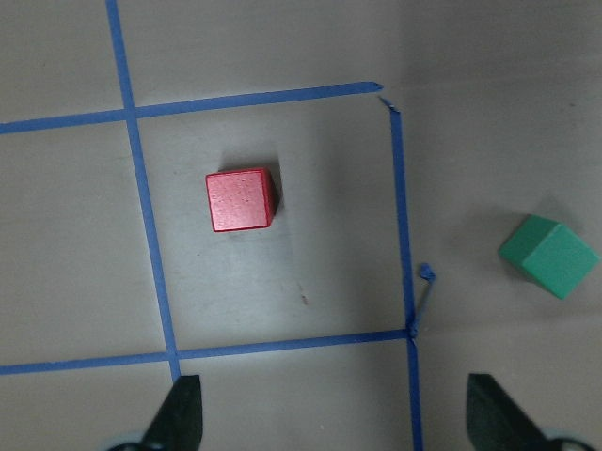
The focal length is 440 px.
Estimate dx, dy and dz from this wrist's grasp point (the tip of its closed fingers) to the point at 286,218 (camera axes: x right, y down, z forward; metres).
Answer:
(-0.029, -0.066, 0.253)

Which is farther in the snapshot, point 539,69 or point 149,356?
point 149,356

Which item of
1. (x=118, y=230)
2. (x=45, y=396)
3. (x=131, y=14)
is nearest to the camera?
(x=131, y=14)

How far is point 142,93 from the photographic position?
0.39 metres

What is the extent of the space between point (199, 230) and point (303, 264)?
0.10m

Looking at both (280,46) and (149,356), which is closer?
(280,46)

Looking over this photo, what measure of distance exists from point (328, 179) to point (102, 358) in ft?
0.94

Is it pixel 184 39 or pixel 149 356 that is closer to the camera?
pixel 184 39

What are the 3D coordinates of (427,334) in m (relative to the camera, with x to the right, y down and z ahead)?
(0.123, 0.107, 0.433)

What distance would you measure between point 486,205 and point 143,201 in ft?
1.06

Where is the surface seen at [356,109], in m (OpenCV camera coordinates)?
(0.048, -0.107, 0.395)

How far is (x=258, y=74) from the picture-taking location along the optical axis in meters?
0.39

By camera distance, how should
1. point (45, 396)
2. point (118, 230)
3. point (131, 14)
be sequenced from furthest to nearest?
point (45, 396)
point (118, 230)
point (131, 14)

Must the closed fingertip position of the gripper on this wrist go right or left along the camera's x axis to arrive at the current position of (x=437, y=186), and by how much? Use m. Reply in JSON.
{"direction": "right", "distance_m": 0.113}

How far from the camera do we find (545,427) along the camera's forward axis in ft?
1.48

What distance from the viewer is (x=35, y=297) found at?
0.43 meters

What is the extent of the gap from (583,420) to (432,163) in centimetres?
31.4

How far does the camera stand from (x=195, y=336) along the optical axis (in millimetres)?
434

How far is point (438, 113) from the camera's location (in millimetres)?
395

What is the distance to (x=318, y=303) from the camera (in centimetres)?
42.7

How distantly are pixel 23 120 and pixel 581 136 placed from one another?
0.51 metres

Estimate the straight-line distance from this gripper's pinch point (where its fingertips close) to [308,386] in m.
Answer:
0.30

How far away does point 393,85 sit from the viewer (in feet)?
1.28

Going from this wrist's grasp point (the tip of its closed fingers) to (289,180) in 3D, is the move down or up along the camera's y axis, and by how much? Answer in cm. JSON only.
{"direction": "up", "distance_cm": 10.1}

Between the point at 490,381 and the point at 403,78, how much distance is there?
0.31 m

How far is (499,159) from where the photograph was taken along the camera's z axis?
0.40 m

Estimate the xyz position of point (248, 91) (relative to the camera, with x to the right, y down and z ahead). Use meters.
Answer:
(-0.049, -0.122, 0.392)
